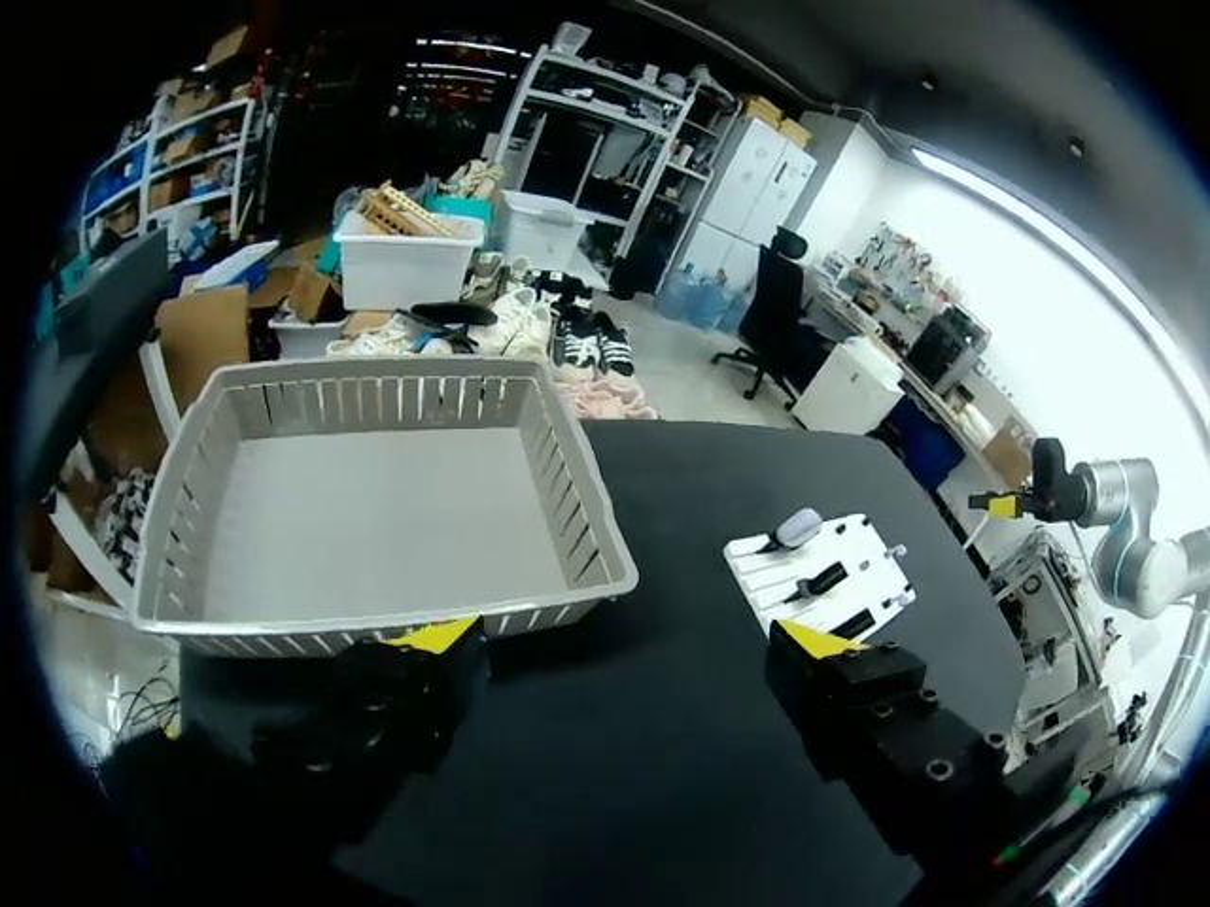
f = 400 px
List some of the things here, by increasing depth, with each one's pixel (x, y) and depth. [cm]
white plastic board: [878, 584]; 43.4 cm
white storage bin: [379, 271]; 77.8 cm
black and white sneaker: [577, 344]; 93.5 cm
black and white sneaker: [617, 356]; 96.3 cm
white storage bin: [547, 231]; 115.5 cm
black office chair: [781, 346]; 231.6 cm
white refrigerator: [760, 174]; 249.5 cm
water bottle: [675, 295]; 289.3 cm

